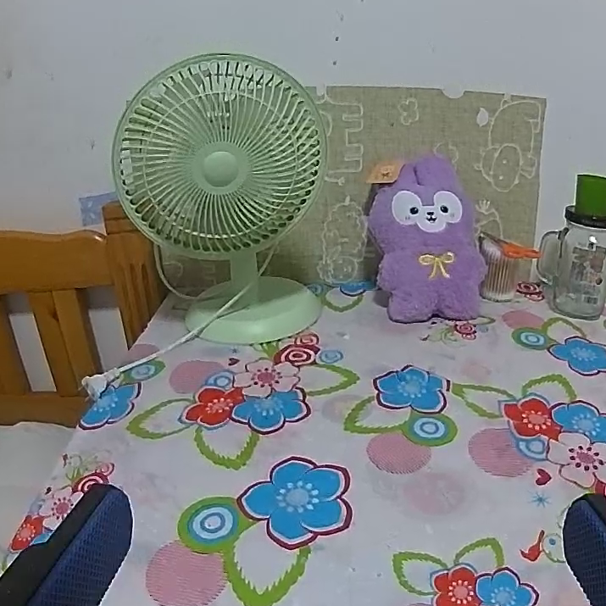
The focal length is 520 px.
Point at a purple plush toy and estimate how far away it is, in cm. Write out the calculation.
Pixel: (429, 247)
Edges: (378, 248), (475, 232)
Apparent span = sqrt((475 - 378)^2 + (248 - 232)^2) = 98 px
Actual span ≈ 12.5 cm
Distance = focal length * actual span / apparent span = 520 * 12.5 / 98 = 66.3 cm
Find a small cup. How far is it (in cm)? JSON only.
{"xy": [501, 273], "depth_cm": 68.1}
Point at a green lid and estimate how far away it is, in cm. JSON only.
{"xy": [595, 197], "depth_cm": 58.5}
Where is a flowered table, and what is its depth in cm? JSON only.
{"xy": [382, 493], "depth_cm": 38.0}
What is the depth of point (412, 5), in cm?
59.1
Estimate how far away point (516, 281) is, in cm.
69.7
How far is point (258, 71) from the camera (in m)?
0.444
